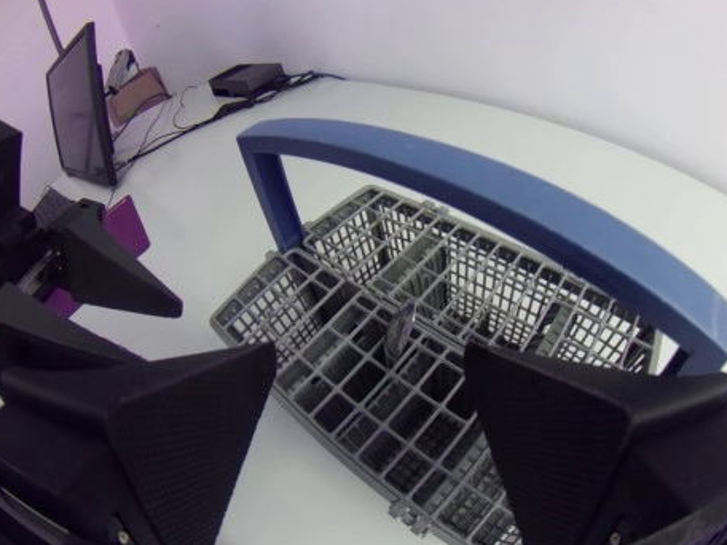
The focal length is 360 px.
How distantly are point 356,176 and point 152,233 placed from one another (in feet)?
1.10

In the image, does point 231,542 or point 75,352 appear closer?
point 75,352

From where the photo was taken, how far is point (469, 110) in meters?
0.56

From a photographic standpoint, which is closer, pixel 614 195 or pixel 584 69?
pixel 614 195

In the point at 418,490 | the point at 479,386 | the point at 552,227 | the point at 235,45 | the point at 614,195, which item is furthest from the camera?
the point at 235,45

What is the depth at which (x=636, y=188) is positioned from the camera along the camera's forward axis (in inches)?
14.27

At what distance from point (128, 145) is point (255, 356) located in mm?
1103

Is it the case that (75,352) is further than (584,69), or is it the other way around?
(584,69)

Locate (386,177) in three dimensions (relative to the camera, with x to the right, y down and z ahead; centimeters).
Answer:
(0.7, -2.8, 10.3)

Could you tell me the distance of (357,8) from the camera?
0.60 meters

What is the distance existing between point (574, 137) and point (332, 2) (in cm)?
57.3

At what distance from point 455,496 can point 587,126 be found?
57.2 cm

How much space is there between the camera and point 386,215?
23.1cm

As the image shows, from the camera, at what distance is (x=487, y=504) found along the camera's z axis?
11.8cm

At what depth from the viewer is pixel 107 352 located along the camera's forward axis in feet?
0.37

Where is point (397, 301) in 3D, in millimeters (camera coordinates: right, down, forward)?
(17, 15, 184)

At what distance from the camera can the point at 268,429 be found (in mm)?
274

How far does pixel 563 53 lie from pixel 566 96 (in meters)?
0.07

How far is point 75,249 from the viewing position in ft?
0.48

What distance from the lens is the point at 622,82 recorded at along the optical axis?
0.37m

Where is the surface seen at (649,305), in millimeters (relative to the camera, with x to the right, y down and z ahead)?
(65, 8, 63)

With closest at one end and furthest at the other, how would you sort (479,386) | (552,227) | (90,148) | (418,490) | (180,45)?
(552,227) → (479,386) → (418,490) → (90,148) → (180,45)

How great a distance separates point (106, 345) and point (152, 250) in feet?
1.38
